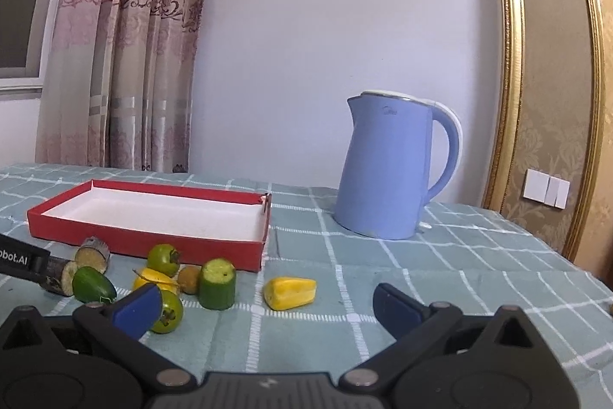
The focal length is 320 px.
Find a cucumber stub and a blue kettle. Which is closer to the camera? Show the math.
Cucumber stub: pixel (218, 275), depth ≈ 27.4 cm
Blue kettle: pixel (383, 194), depth ≈ 47.7 cm
Comparison: 27.4 < 47.7
Answer: cucumber stub
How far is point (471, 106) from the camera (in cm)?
88.0
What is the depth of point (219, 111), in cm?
137.8
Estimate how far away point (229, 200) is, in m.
0.515
